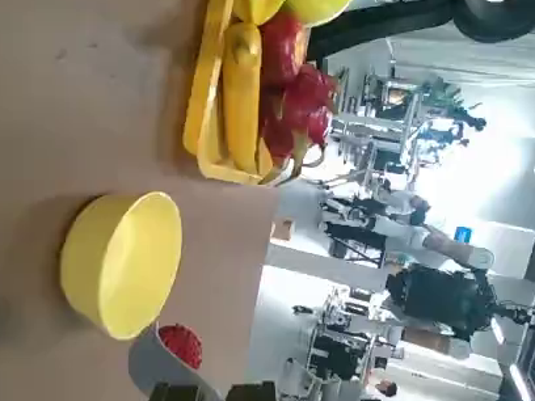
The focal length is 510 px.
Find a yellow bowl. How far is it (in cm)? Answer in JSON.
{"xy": [122, 264], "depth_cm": 44.4}
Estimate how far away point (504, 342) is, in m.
6.216
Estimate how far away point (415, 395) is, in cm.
663.1
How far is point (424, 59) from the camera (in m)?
5.799
